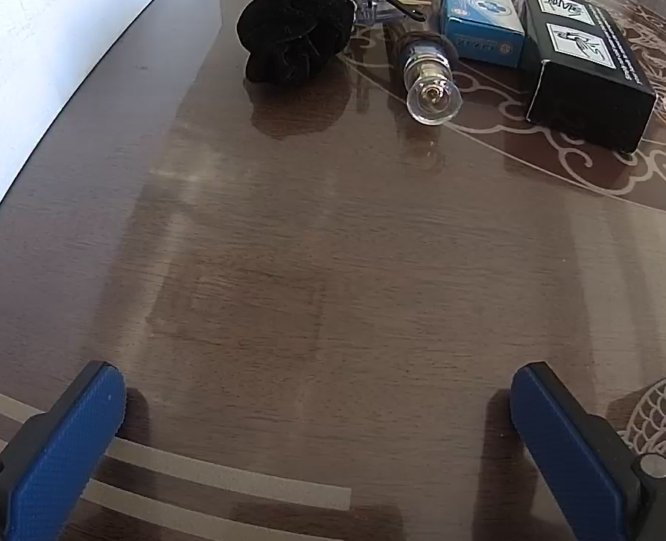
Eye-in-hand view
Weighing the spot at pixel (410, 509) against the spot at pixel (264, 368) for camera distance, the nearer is the spot at pixel (410, 509).
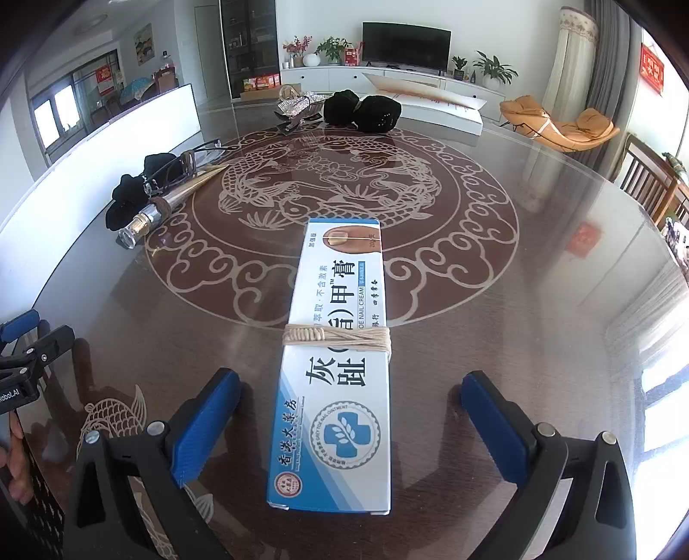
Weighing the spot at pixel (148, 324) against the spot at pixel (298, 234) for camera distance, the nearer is the spot at pixel (148, 324).
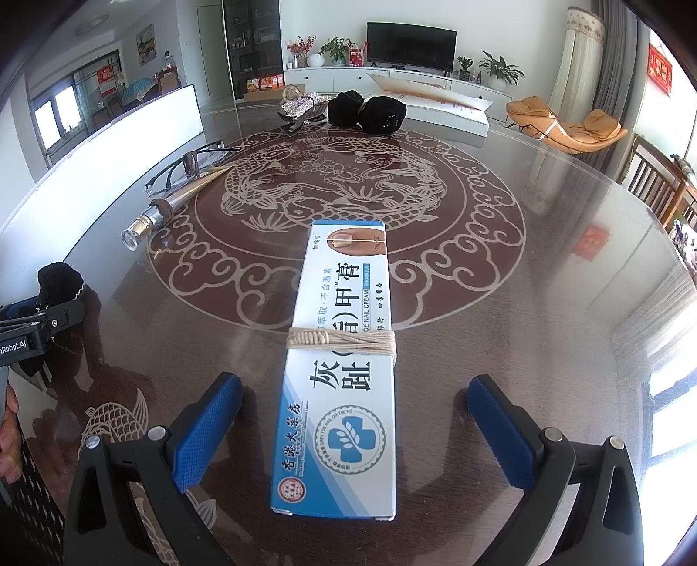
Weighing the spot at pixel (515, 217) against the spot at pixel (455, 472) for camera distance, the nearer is the spot at pixel (455, 472).
